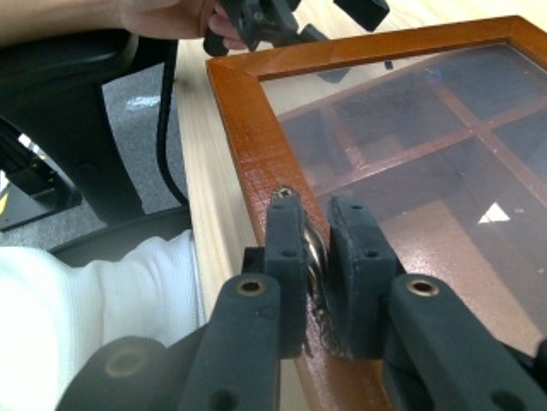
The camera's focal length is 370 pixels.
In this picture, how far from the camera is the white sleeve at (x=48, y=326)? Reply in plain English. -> Looking through the camera, the white sleeve at (x=48, y=326) is about 28.0 cm away.
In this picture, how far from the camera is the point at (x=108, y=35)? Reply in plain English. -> Looking through the camera, the point at (x=108, y=35) is about 32.7 cm away.
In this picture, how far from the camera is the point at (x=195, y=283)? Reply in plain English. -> Looking through the camera, the point at (x=195, y=283) is about 32.6 cm away.
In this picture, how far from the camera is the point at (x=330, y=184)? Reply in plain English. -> Looking through the camera, the point at (x=330, y=184) is about 18.0 cm away.
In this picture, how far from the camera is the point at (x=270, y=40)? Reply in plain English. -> Looking through the camera, the point at (x=270, y=40) is about 23.3 cm away.
